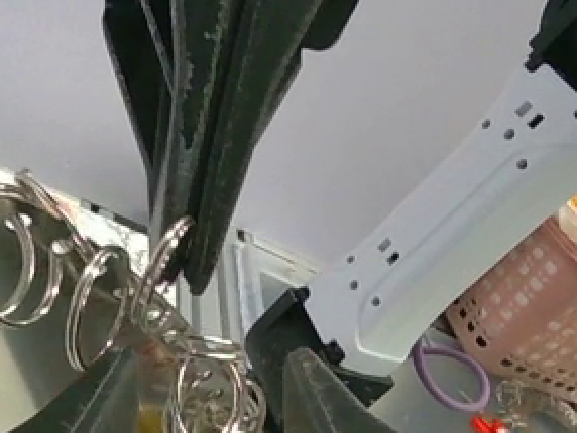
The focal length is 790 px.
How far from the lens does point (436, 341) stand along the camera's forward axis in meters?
0.890

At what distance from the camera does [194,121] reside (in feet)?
0.491

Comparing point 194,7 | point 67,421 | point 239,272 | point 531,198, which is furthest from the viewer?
point 239,272

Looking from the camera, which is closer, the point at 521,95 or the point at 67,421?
the point at 67,421

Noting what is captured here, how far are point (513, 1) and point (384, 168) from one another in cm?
19.8

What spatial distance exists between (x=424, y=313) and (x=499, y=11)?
389 mm

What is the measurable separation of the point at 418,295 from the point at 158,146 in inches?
11.76

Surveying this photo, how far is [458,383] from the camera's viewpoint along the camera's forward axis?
0.846 m

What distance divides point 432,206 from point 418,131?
0.367 m

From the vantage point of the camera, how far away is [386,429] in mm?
101

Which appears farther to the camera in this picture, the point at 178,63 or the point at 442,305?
the point at 442,305

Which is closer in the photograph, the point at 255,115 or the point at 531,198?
the point at 255,115

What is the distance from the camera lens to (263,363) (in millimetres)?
494

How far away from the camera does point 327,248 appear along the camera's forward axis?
869 mm

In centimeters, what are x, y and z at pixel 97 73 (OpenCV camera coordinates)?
(-17.6, -13.1, 71.6)

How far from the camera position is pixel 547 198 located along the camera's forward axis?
42.2 cm

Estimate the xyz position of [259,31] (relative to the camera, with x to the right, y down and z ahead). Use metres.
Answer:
(-0.006, -0.034, 0.146)

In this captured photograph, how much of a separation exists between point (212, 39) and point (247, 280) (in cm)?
62.7

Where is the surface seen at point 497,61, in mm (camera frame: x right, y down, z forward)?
(197, -147, 771)

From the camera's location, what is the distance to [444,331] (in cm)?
92.2

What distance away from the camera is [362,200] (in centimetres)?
83.9

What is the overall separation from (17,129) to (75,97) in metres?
0.066

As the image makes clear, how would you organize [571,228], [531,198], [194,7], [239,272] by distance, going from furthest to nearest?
[571,228], [239,272], [531,198], [194,7]
